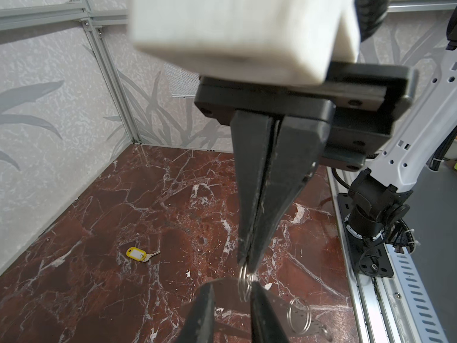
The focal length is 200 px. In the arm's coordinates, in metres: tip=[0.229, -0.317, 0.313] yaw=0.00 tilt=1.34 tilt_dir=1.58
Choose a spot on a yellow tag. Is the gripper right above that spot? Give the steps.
Yellow tag: pixel (134, 253)
Going straight down, the gripper lands: below the image
Offset right in the image ≈ -0.232 m
Offset up in the image ≈ 0.208 m
Image right, in the arm's axes = (cos(yaw), sin(yaw)) = (cos(0.00), sin(0.00)) = (1.000, 0.000)
Image up, in the arm's axes = (-sin(yaw), cos(yaw)) = (0.000, 1.000)
Move = offset right × image right + offset up × image up = -0.232 × (1.000, 0.000) + 0.208 × (0.000, 1.000) = (-0.232, 0.208) m
New position = tip + move = (0.229, -0.317) + (-0.232, 0.208) = (-0.003, -0.109) m
Length of the move = √((-0.232)² + 0.208²) = 0.312 m
Lined up (within 0.02 m)? 0.312 ≥ 0.02, so no
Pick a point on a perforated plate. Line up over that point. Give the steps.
Perforated plate: pixel (435, 341)
Going straight down, the gripper lands: below the image
Offset right in the image ≈ 0.304 m
Offset up in the image ≈ 0.046 m
Image right, in the arm's axes = (cos(yaw), sin(yaw)) = (cos(0.00), sin(0.00)) = (1.000, 0.000)
Image up, in the arm's axes = (-sin(yaw), cos(yaw)) = (0.000, 1.000)
Move = offset right × image right + offset up × image up = 0.304 × (1.000, 0.000) + 0.046 × (0.000, 1.000) = (0.304, 0.046) m
New position = tip + move = (0.229, -0.317) + (0.304, 0.046) = (0.533, -0.271) m
Length of the move = √(0.304² + 0.046²) = 0.307 m
Lined up to begin with (within 0.02 m)? 0.307 ≥ 0.02, so no
